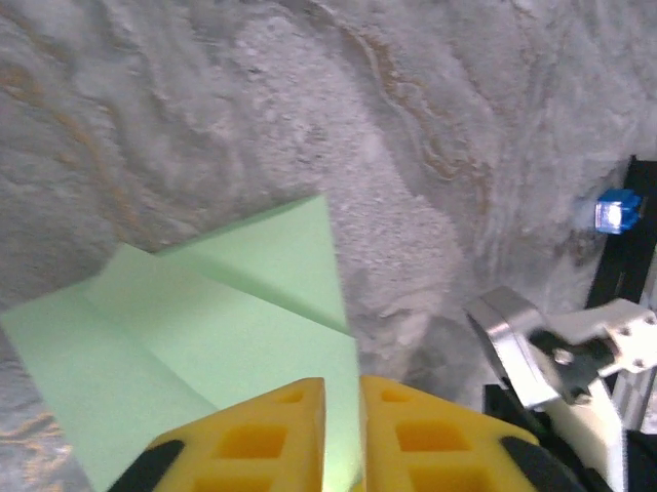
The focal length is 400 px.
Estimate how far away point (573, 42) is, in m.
0.272
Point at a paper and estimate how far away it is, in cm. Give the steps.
Location: (201, 345)
Endpoints: (50, 404), (352, 339)
Apparent size = √((352 − 50)² + (404 − 339)²) = 309 px
True size ≈ 10.6 cm
Distance = focal length × true size / apparent size = 400 × 10.6 / 309 = 13.7 cm
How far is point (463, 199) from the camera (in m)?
0.212
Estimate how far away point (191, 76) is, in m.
0.111
